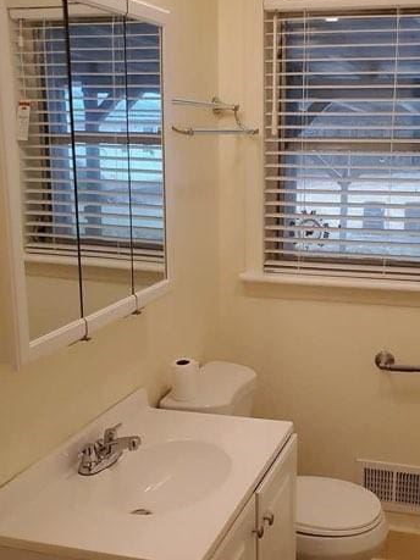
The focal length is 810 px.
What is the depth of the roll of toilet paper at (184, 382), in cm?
248.6
